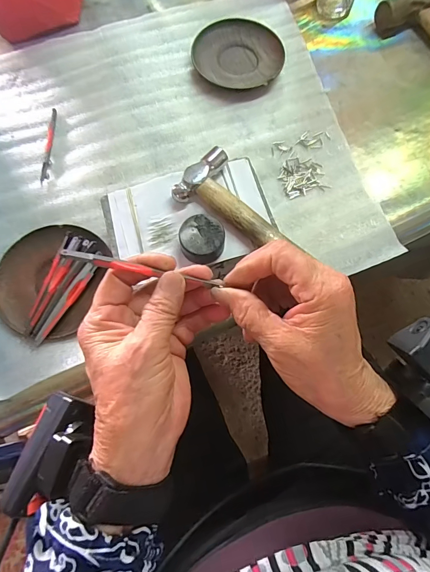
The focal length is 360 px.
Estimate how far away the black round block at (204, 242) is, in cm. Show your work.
Edges: (201, 213), (201, 264)
Actual size ≈ 4.3 cm
Size in pixels = 264 - 213 = 51 px
Depth = focal length * actual size / size in pixels = 360 * 4.3 / 51 = 30.4 cm
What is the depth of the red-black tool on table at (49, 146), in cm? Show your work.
Edges: (54, 108), (42, 184)
Actual size ≈ 8.8 cm
Size in pixels = sqrt((54 - 42)^2 + (184 - 108)^2) = 77 px
Depth = focal length * actual size / size in pixels = 360 * 8.8 / 77 = 41.1 cm
